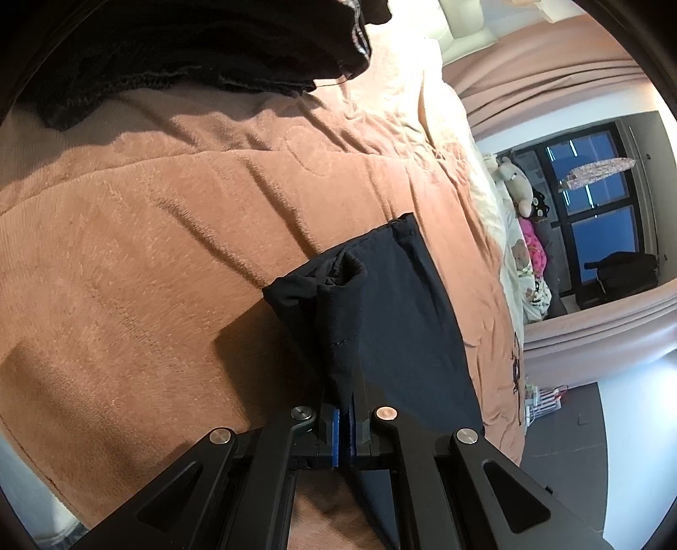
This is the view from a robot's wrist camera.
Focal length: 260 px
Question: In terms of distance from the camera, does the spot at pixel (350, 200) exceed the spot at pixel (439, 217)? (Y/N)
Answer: N

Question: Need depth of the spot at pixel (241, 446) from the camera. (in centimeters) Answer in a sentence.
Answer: Looking through the camera, the spot at pixel (241, 446) is about 6.5 cm away.

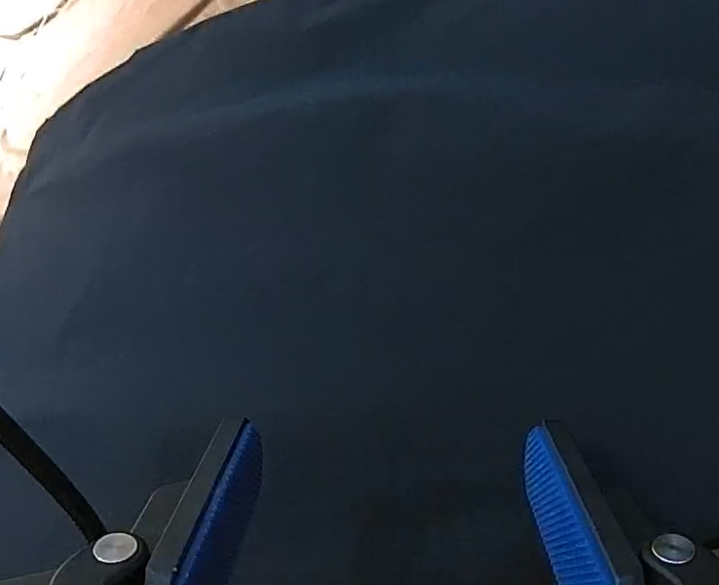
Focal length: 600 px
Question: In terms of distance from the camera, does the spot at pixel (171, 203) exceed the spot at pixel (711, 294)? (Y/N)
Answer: Y

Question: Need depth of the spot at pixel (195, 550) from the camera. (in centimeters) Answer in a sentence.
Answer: Looking through the camera, the spot at pixel (195, 550) is about 7.4 cm away.

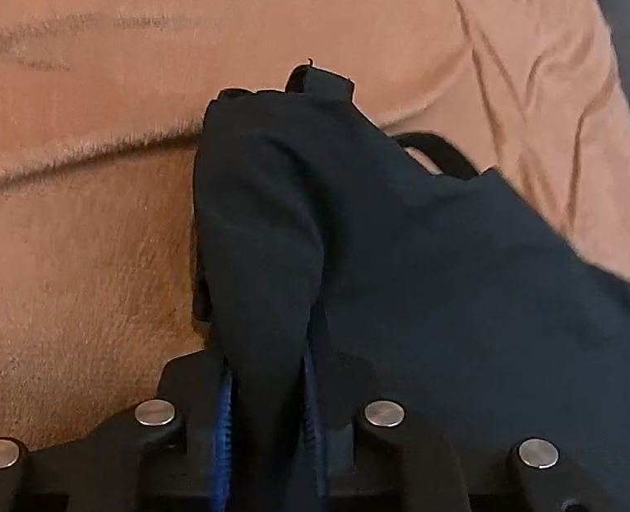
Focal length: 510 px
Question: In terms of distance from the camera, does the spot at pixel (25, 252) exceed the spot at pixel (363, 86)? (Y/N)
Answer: N

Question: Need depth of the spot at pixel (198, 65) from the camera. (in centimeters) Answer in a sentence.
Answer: Looking through the camera, the spot at pixel (198, 65) is about 15.7 cm away.

